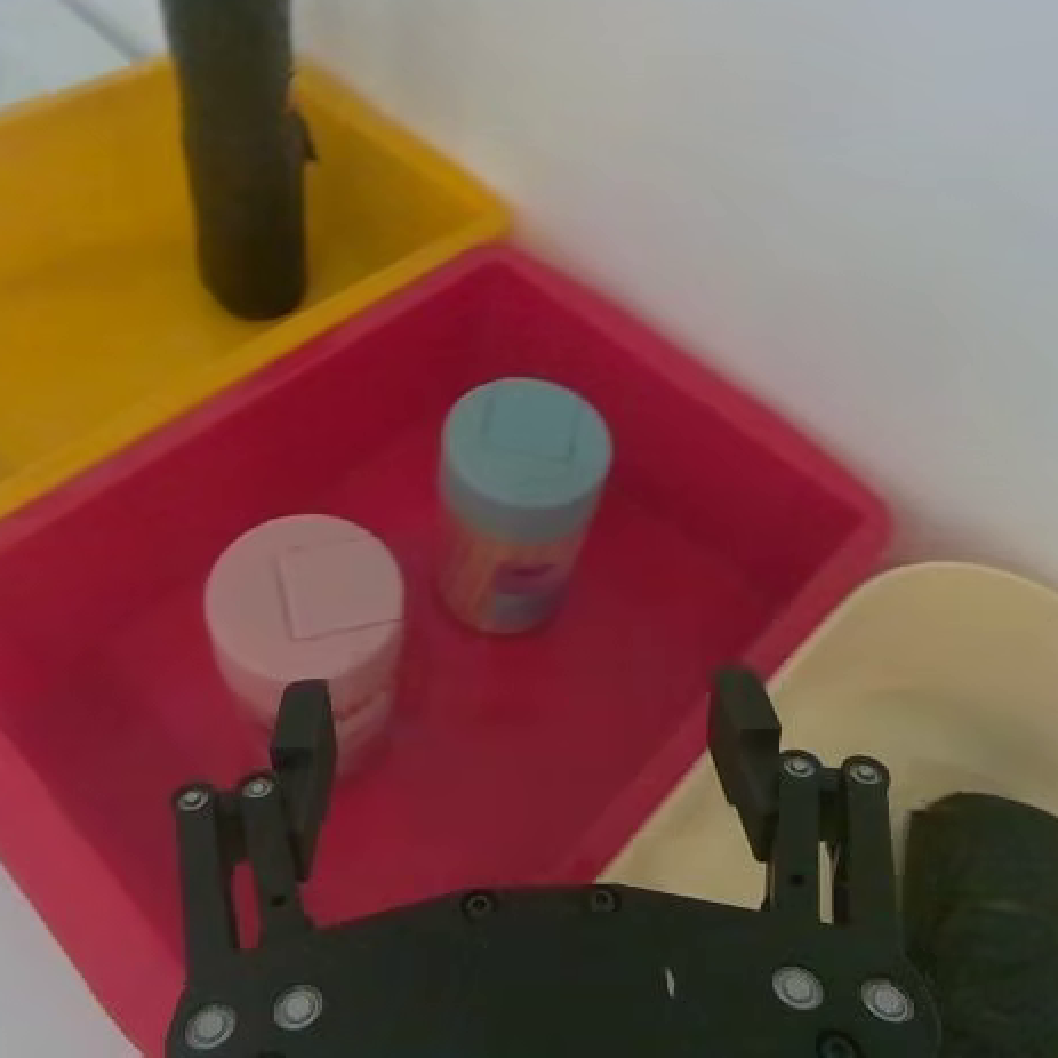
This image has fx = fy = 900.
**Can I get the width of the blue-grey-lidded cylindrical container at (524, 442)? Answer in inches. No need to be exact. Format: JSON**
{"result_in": 2}

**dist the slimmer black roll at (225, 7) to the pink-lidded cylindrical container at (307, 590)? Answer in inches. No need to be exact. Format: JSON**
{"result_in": 7}

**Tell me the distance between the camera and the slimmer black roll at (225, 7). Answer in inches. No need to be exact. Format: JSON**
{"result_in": 11}

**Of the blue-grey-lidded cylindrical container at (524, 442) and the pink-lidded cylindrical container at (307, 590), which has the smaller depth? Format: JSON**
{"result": "pink-lidded cylindrical container"}

